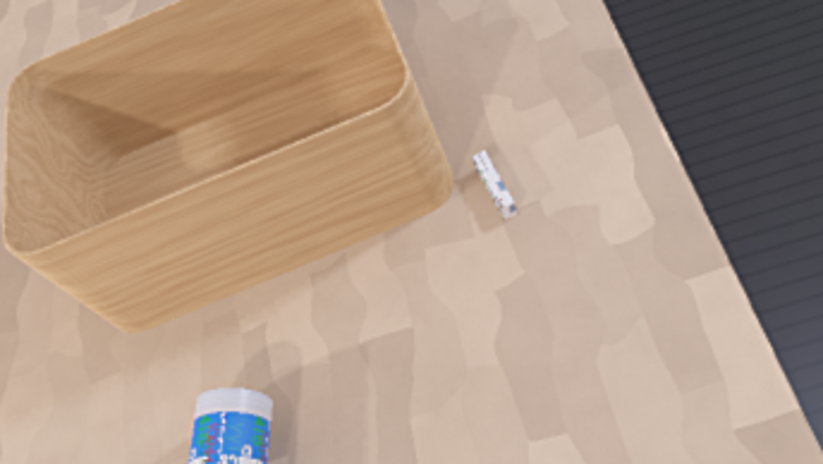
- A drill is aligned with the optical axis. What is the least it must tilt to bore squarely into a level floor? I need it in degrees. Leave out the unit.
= 35
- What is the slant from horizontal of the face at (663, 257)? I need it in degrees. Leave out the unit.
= 0
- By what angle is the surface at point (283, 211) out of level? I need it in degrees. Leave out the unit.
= 90
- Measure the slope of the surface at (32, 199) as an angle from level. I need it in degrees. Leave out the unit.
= 90
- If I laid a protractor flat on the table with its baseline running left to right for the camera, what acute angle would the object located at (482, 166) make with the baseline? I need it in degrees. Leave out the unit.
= 69
